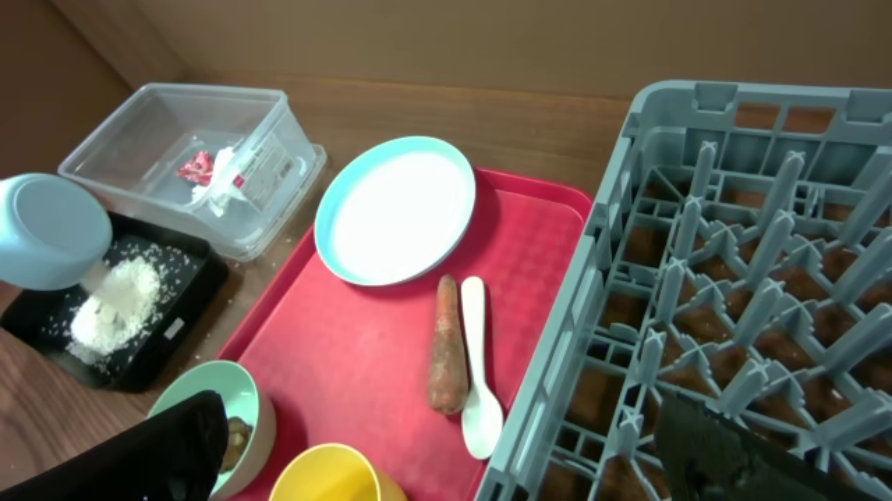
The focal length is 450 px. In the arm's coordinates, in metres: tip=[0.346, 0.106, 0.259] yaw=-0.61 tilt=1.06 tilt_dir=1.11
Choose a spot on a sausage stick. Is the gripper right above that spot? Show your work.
Sausage stick: at (446, 365)
Spot straight below the gripper: below the picture
Offset right in the picture ≈ -0.063 m
Offset up in the picture ≈ 0.105 m
Picture right, in the arm's axes = (cos(yaw), sin(yaw)) = (cos(-0.61), sin(-0.61)) = (0.820, -0.573)
Picture up, in the arm's axes = (-sin(yaw), cos(yaw)) = (0.573, 0.820)
Move = offset right × picture right + offset up × picture up = -0.063 × (0.820, -0.573) + 0.105 × (0.573, 0.820) = (0.009, 0.122) m
Goal = tip + move = (0.346, 0.106) + (0.009, 0.122) = (0.355, 0.228) m
Length of the move = √(0.009² + 0.122²) = 0.122 m
Lined up (within 0.02 m)? 0.122 ≥ 0.02, so no
